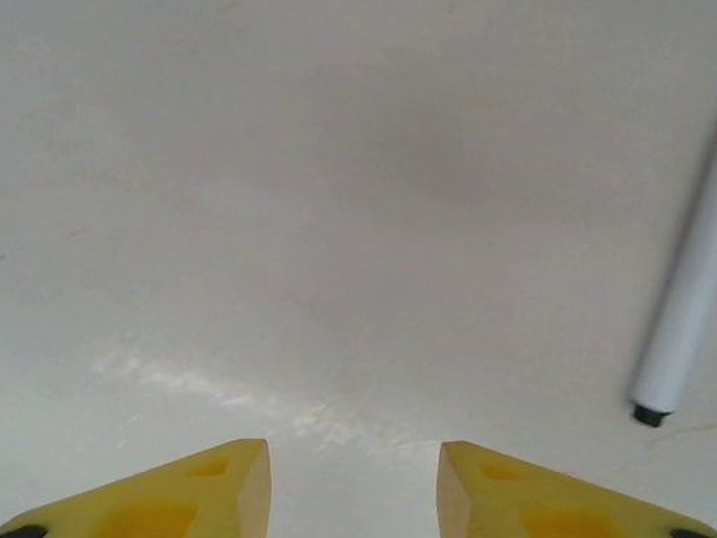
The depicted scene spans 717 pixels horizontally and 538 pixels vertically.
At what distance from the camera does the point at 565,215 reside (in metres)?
0.141

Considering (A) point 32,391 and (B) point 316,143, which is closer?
(B) point 316,143

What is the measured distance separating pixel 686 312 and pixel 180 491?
12.8 centimetres

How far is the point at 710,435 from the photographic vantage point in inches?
5.99

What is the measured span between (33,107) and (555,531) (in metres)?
0.153

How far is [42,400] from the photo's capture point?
16.7 cm

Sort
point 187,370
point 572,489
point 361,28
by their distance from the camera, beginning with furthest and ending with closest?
point 187,370 > point 361,28 > point 572,489

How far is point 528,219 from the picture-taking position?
0.467 ft

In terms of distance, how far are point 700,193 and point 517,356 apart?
60mm

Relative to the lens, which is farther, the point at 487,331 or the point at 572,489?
the point at 487,331

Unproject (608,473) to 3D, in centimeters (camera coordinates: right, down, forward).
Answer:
(6.9, 5.7, 15.7)

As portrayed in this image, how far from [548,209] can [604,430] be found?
6.3 centimetres

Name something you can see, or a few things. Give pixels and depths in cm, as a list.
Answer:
- white pen [703, 279]: 14.1 cm

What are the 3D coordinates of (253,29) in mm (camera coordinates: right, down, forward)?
(-26, -59, 137)

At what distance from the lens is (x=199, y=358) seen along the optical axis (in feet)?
0.524

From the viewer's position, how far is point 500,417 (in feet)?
0.512

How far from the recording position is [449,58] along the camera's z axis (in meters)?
0.135

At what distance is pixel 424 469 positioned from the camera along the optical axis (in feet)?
0.531
